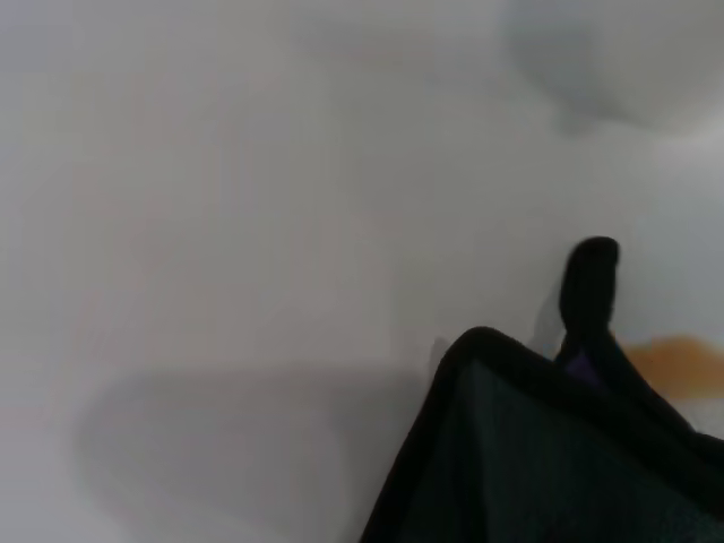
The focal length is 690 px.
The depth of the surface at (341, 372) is 8 in.
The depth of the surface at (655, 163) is 9 in.
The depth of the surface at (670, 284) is 9 in.
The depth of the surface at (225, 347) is 8 in.
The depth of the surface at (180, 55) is 9 in.
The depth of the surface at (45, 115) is 9 in.
